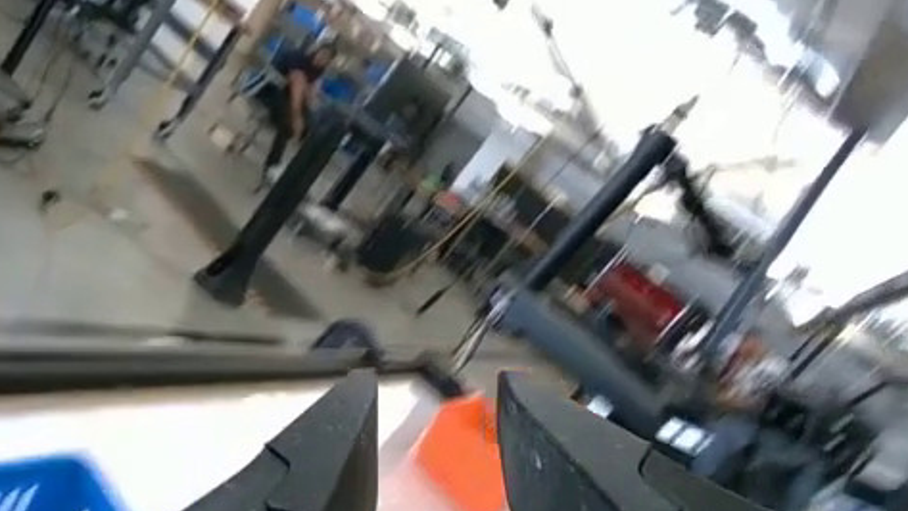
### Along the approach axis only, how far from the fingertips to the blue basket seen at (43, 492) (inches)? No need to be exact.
4 inches.

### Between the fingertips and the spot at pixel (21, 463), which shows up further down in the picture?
The spot at pixel (21, 463).

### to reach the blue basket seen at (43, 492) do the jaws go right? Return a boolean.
False

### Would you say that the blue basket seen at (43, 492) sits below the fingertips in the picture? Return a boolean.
True.

